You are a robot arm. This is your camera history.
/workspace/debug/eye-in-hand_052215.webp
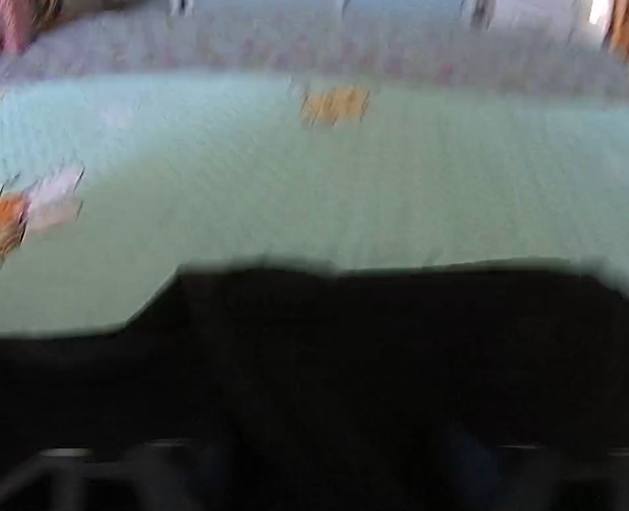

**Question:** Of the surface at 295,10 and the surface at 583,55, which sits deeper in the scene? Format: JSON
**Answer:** {"estimate": "surface at 295,10"}

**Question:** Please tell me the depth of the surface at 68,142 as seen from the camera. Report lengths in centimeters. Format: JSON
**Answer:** {"estimate_cm": 47}

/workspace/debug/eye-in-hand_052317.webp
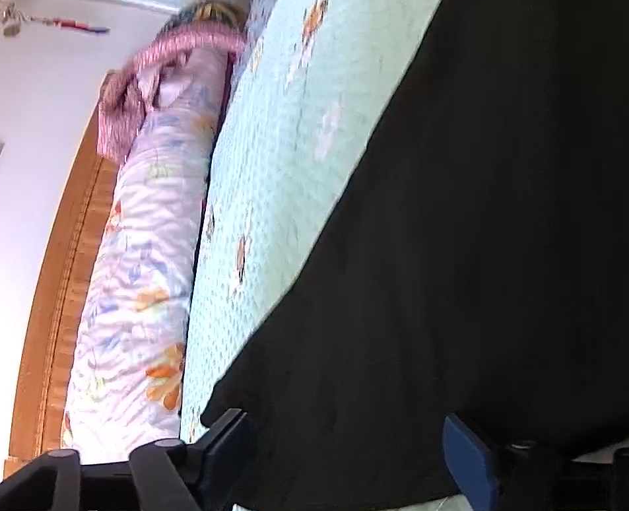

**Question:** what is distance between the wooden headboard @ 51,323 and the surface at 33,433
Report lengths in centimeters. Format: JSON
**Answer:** {"estimate_cm": 38}

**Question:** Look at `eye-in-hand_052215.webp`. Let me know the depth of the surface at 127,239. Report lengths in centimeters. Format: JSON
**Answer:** {"estimate_cm": 33}

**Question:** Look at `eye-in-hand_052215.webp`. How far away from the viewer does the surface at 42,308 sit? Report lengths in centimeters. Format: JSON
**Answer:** {"estimate_cm": 27}

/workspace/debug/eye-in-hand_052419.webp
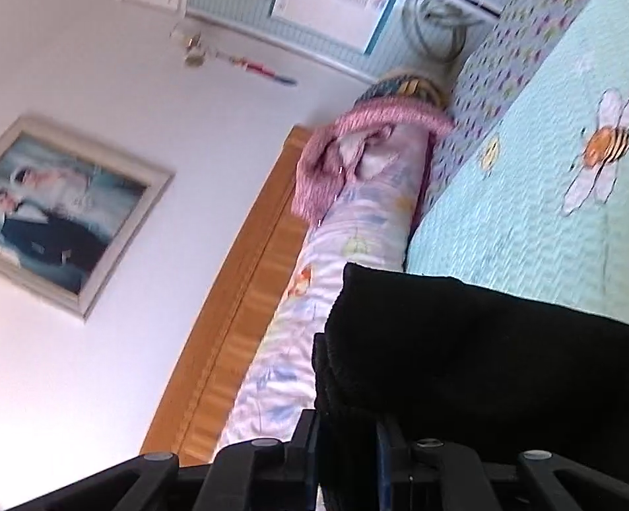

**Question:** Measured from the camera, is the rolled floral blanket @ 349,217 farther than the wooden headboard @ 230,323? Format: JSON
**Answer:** {"estimate": false}

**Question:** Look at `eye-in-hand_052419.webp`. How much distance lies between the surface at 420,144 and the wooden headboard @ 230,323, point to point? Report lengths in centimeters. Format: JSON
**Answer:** {"estimate_cm": 86}

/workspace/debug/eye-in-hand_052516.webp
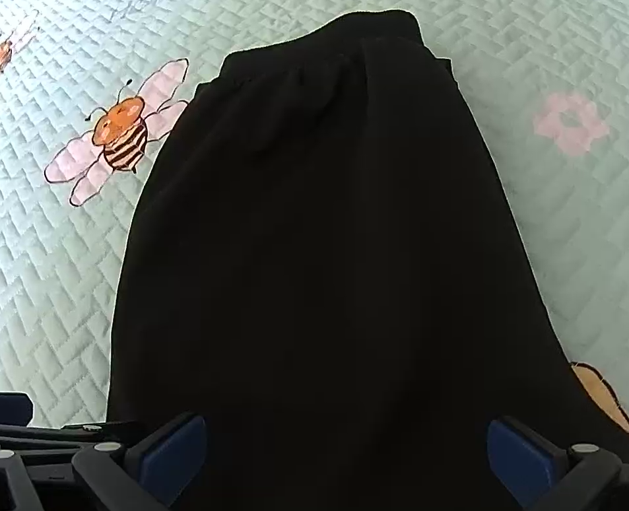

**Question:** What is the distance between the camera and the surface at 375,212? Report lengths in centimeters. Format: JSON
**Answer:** {"estimate_cm": 23}

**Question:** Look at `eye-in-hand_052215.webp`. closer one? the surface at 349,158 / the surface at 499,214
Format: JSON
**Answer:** {"estimate": "surface at 499,214"}

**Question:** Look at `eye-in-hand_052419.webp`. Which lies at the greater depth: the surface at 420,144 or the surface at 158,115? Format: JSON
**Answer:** {"estimate": "surface at 158,115"}

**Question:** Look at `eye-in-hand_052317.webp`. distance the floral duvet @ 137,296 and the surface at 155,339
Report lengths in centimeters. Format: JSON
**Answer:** {"estimate_cm": 12}

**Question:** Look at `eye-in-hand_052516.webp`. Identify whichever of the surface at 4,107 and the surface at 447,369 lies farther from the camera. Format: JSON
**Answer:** {"estimate": "surface at 4,107"}

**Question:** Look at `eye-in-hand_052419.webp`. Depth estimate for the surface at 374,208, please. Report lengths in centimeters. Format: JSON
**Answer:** {"estimate_cm": 137}

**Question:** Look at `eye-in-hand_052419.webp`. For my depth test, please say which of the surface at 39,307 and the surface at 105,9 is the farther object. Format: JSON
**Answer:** {"estimate": "surface at 105,9"}

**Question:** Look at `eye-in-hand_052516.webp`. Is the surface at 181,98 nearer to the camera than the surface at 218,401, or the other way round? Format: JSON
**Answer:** {"estimate": "surface at 218,401"}

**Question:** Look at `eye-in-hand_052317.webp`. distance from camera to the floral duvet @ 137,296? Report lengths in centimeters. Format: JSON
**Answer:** {"estimate_cm": 116}

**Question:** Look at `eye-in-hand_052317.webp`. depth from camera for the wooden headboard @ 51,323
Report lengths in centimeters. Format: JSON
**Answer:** {"estimate_cm": 151}

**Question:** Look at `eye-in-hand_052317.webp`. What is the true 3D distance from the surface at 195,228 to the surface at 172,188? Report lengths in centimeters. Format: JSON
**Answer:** {"estimate_cm": 13}

